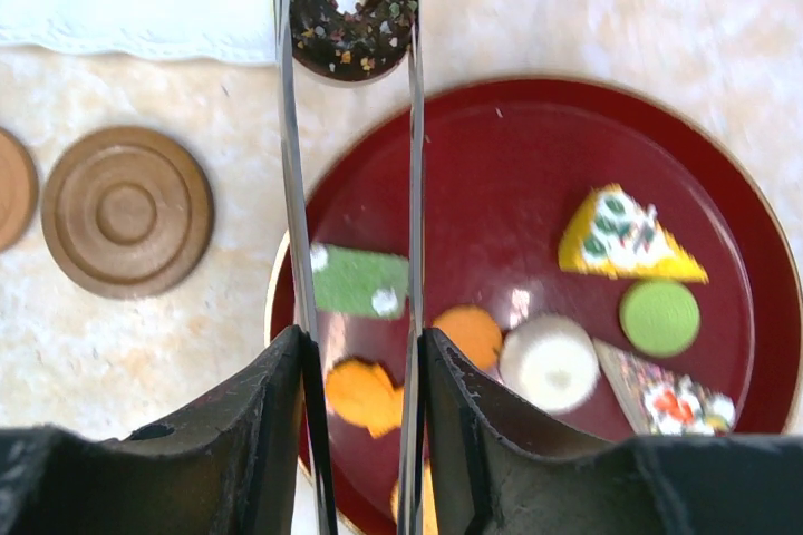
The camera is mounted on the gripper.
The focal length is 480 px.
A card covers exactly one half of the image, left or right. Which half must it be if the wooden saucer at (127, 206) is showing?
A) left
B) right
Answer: B
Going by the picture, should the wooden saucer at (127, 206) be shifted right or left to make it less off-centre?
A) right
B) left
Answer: A
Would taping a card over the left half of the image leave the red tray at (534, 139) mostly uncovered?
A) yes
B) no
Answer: A
